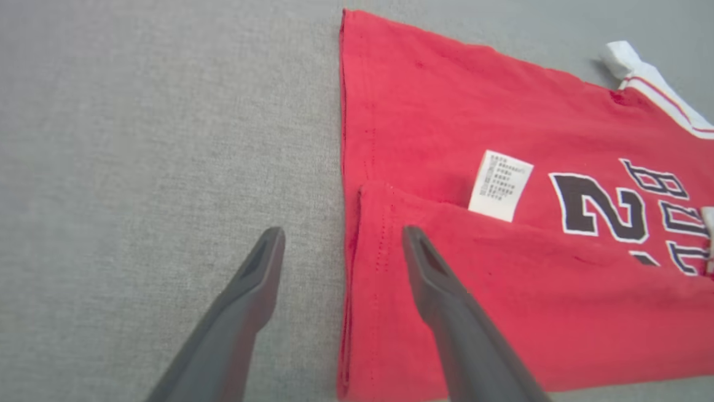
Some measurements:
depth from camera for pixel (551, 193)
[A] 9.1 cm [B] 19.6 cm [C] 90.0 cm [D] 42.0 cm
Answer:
B
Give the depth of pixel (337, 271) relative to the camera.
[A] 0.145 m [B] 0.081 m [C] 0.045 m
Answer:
A
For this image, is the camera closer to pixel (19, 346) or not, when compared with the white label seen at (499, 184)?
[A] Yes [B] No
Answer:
A
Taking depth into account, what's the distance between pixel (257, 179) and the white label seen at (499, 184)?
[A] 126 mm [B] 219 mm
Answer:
A
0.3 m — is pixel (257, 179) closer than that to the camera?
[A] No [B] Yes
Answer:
B
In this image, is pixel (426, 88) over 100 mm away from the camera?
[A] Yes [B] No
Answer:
A
